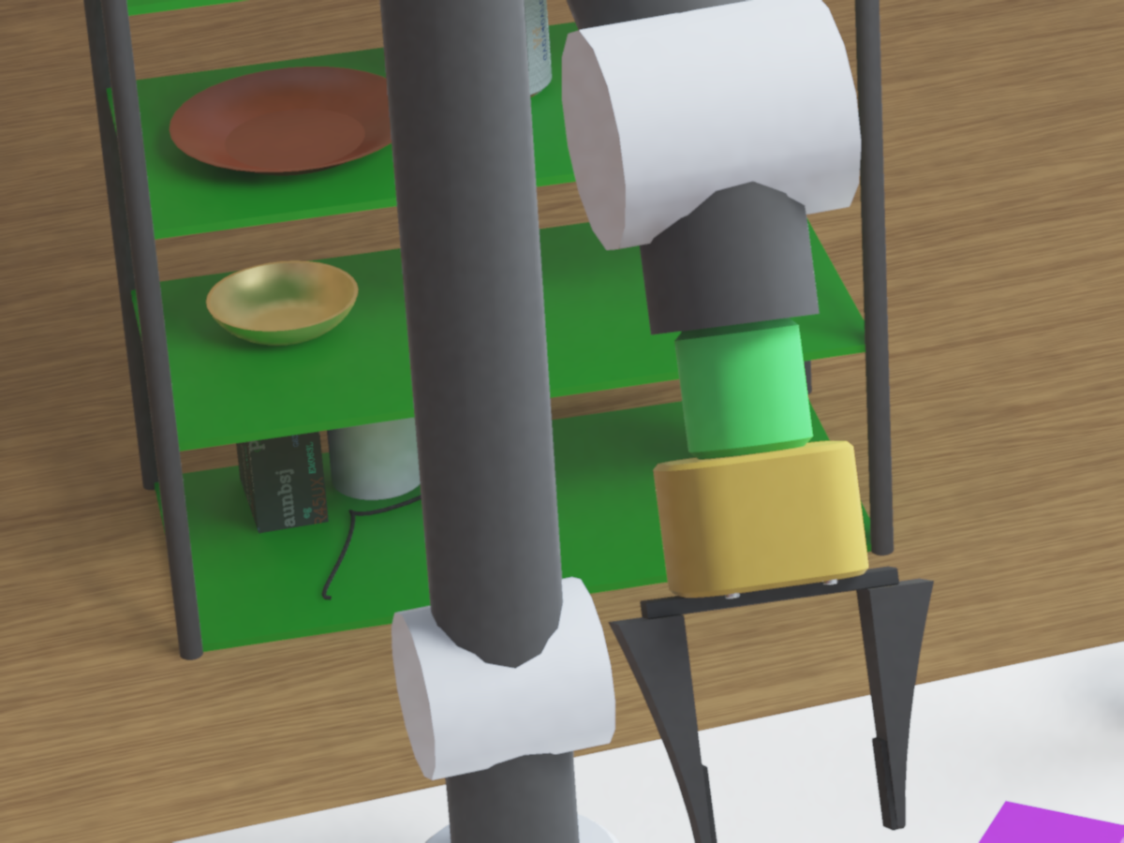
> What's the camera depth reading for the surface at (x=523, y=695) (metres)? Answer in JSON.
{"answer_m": 1.9}
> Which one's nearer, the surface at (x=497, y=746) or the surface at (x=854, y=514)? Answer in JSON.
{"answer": "surface at (x=854, y=514)"}
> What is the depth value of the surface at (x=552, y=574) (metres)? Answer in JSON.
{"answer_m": 1.9}
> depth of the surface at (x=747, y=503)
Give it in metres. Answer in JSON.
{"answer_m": 1.5}
